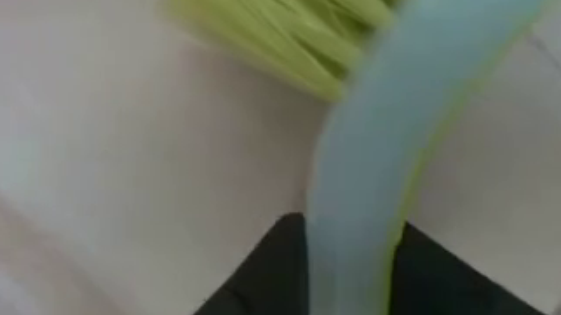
the spot at pixel (471, 314) distance from viewpoint (mm): 68
depth at the spot at pixel (169, 46) (mm): 109
distance camera to the spot at pixel (401, 241) (mm): 93
distance camera to the spot at pixel (514, 308) (mm): 69
